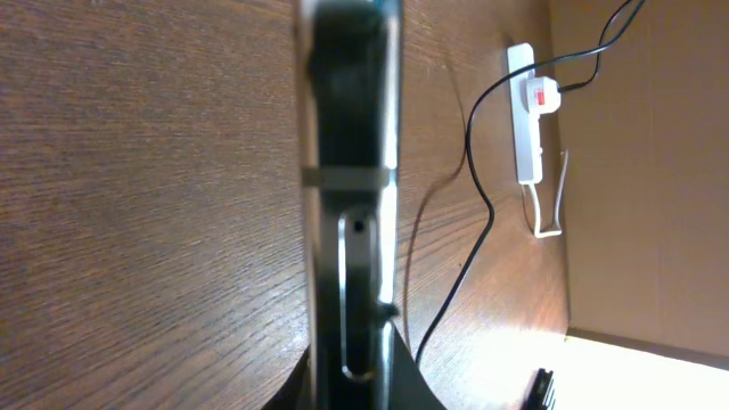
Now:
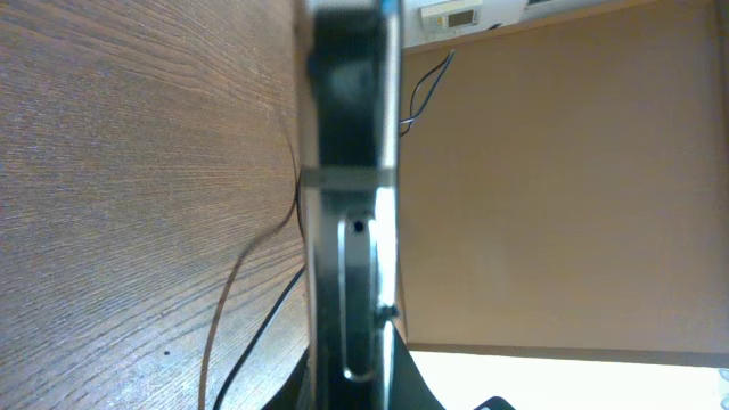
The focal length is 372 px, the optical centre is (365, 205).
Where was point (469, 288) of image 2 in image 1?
[663, 275]
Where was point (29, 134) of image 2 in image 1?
[217, 96]
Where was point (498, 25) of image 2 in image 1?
out of view
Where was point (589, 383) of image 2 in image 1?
out of view
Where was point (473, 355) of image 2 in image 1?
[661, 356]
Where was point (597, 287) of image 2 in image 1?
out of view
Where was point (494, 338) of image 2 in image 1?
[697, 342]
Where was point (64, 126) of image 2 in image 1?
[243, 87]
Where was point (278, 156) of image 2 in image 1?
[438, 115]
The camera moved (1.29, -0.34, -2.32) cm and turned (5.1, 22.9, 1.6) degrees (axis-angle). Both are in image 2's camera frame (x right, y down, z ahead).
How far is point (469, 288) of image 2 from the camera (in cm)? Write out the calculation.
In image 1: (663, 275)
Lens distortion: small
Without the rotation = (663, 275) rotated by (-5.1, -22.9, -1.6) degrees = (475, 288)
Parallax in x = 475 − 469 = 6 px, too small to triangulate
Depth by eye ≈ 94.2 cm
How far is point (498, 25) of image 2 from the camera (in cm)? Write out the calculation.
In image 1: out of view, so can't triangulate
Depth by eye ≈ 84.9 cm
